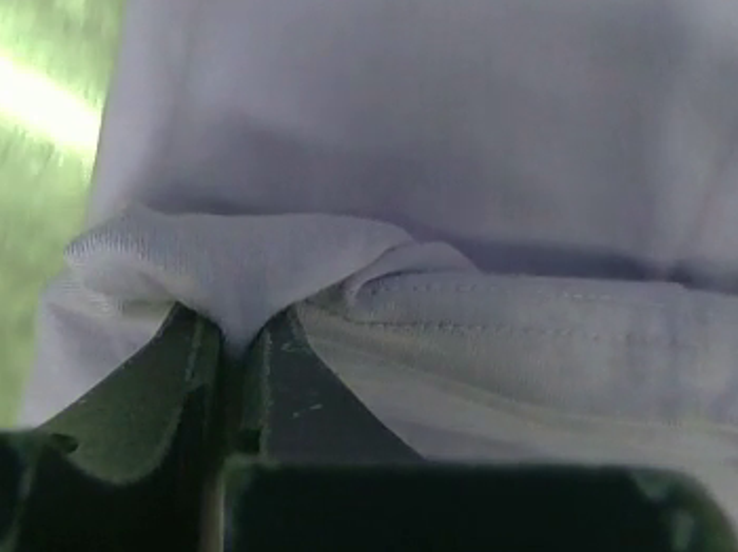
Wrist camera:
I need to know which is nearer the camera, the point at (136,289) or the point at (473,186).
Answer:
The point at (136,289)
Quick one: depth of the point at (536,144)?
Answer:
17cm
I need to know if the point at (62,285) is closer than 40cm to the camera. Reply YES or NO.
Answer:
YES
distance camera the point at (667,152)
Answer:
17cm
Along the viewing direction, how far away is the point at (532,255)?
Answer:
18cm
